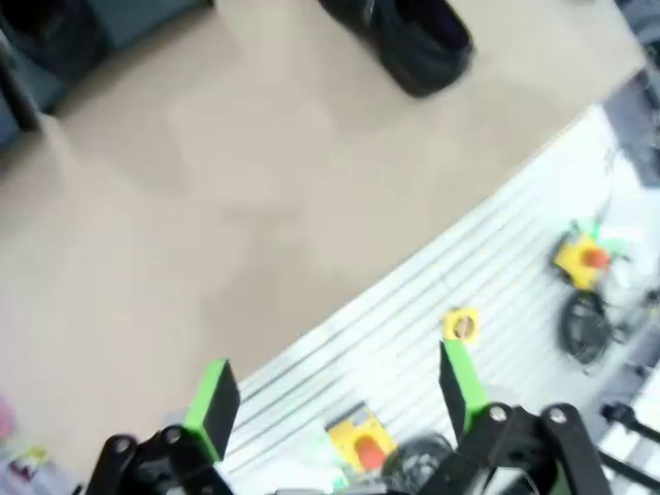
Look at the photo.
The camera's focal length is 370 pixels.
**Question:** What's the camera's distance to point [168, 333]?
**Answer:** Approximately 37.1 centimetres

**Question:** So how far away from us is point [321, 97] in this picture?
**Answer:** Approximately 38.4 centimetres

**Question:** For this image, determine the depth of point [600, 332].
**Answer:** Approximately 61.8 centimetres

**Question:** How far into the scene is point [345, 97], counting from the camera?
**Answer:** Approximately 38.9 centimetres

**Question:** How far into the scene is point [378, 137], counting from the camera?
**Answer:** Approximately 39.9 centimetres

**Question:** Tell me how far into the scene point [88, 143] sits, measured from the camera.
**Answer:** Approximately 34.1 centimetres

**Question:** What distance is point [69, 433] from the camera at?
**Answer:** Approximately 34.7 centimetres

